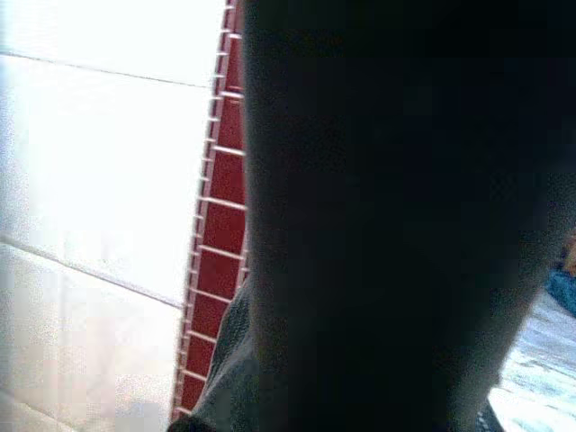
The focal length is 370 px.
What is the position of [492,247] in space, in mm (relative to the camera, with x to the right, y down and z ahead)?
(38, 7, 67)

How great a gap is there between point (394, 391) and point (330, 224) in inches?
1.62

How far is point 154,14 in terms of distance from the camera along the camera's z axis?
0.301 meters

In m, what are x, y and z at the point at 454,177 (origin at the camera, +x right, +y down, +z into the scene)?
(0.029, -0.006, 0.063)

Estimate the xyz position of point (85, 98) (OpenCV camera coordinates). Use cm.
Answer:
(-19.0, -10.6, 34.6)

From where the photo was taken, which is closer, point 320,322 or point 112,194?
point 320,322

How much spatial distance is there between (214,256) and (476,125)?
0.279 meters

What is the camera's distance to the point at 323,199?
67 mm

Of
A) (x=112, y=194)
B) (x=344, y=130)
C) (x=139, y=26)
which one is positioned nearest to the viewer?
(x=344, y=130)

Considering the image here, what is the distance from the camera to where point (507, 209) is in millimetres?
65

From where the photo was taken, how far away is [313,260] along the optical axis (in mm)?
71

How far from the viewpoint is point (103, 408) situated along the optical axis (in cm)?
41.6

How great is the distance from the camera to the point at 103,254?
37.4 cm

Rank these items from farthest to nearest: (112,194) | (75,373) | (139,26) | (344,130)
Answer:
1. (75,373)
2. (112,194)
3. (139,26)
4. (344,130)

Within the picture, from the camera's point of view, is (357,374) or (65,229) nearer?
(357,374)

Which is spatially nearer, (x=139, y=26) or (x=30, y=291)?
(x=139, y=26)

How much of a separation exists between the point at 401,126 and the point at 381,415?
0.063 metres

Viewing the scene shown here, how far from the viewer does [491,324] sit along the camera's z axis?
73 mm

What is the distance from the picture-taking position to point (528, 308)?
7.5 cm

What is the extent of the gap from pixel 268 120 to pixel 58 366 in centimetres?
49.2

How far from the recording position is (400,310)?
2.85 inches

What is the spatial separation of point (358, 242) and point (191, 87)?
0.272m

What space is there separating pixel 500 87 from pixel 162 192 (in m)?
0.310
